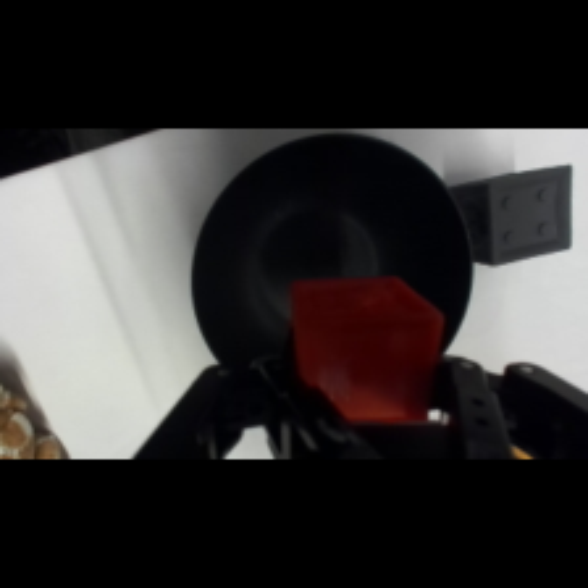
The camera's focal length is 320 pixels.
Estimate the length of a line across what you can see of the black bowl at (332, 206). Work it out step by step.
Actual span ≈ 16.9 cm
Edges: (196, 258), (465, 234)
Span in pixels = √((465 - 196)² + (258 - 234)²) = 270 px
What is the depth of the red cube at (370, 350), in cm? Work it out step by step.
Actual span ≈ 5.3 cm
Edges: (297, 350), (439, 350)
Span in pixels = 439 - 297 = 142 px
Depth = focal length × actual span / span in pixels = 320 × 5.3 / 142 = 11.9 cm
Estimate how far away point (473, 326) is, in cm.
28.3
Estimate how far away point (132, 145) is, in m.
0.231
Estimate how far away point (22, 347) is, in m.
0.256
